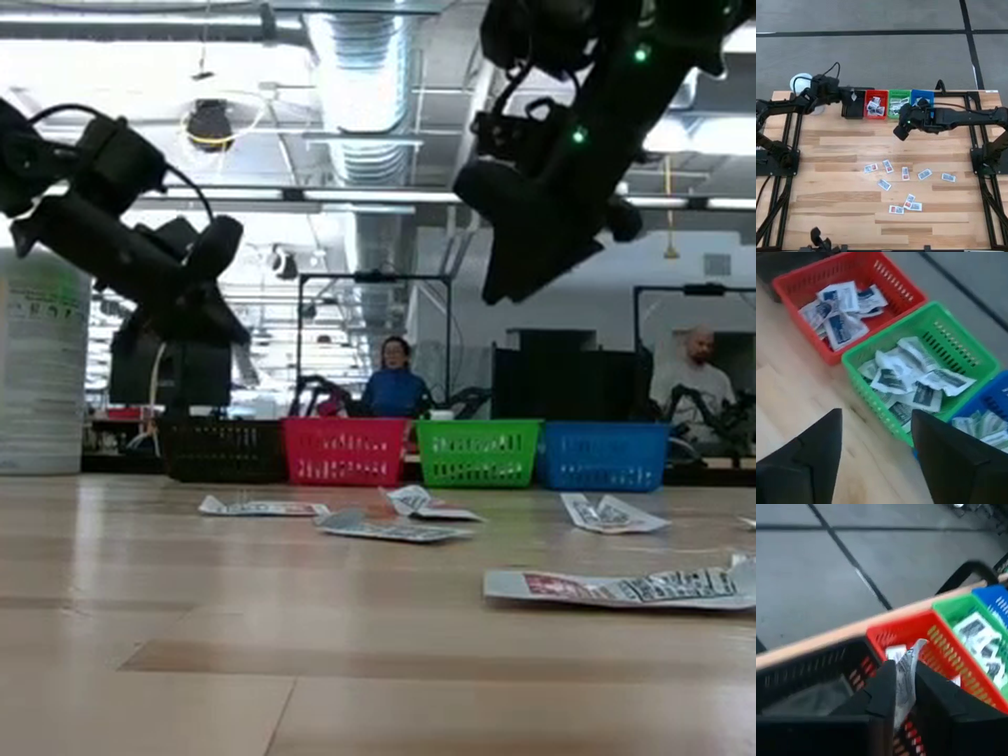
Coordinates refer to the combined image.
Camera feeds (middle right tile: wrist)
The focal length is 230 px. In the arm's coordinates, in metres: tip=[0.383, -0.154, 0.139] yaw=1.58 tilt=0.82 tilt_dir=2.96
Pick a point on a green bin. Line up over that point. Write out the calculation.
Green bin: at (960, 350)
Going straight down, the gripper lands at: (838, 455)
Offset right in the image ≈ 0.145 m
Offset up in the image ≈ 0.125 m
Image right, in the arm's axes = (cos(yaw), sin(yaw)) = (cos(1.58), sin(1.58)) = (-0.009, 1.000)
Image up, in the arm's axes = (-sin(yaw), cos(yaw)) = (-1.000, -0.009)
Move = offset right * image right + offset up * image up = 0.145 * (-0.009, 1.000) + 0.125 * (-1.000, -0.009) = (-0.126, 0.144) m
New position = tip + move = (0.383, -0.154) + (-0.126, 0.144) = (0.257, -0.010) m
Distance to move = sqrt((-0.126)^2 + 0.144^2) = 0.191 m
Lined up before the move (within 0.02 m)? 0.191 >= 0.02, so no
